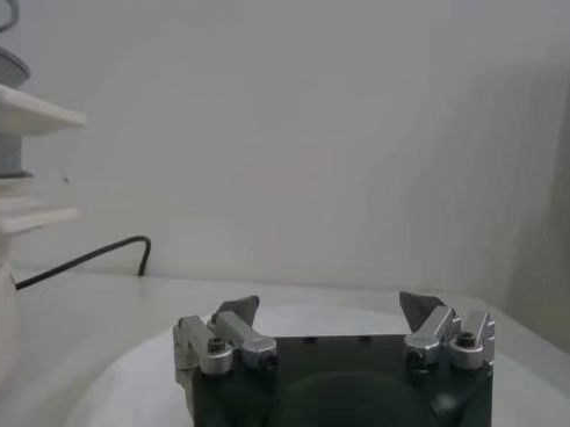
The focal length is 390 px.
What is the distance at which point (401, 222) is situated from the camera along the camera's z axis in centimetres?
56.7

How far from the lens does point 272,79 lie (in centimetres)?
53.9

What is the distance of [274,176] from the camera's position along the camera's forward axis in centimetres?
55.9

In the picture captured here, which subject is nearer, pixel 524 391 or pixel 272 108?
pixel 524 391

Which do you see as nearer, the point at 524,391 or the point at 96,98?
the point at 524,391

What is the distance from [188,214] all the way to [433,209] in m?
0.36

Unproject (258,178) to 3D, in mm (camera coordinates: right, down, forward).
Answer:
(-37, -51, 560)

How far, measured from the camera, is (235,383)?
0.456ft

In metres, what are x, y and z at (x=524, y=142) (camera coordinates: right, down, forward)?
(0.363, -0.109, 0.550)

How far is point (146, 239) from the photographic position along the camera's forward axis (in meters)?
0.55

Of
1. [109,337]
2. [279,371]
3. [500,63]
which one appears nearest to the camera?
[279,371]

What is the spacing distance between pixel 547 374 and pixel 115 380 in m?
0.36

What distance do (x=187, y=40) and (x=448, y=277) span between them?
510mm

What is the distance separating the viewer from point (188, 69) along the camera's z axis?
1.762 feet

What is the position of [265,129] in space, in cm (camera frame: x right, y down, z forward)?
(-2.6, -11.8, 54.9)

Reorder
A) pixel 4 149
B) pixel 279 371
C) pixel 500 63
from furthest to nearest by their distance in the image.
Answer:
pixel 500 63 > pixel 4 149 > pixel 279 371

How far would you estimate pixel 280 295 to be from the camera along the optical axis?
526 mm

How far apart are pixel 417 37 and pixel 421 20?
0.079 ft

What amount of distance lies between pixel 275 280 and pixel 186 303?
0.484 feet

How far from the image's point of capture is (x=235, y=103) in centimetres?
54.4

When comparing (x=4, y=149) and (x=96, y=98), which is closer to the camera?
(x=4, y=149)

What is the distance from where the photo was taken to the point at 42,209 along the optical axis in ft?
0.78

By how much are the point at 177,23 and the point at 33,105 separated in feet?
1.25
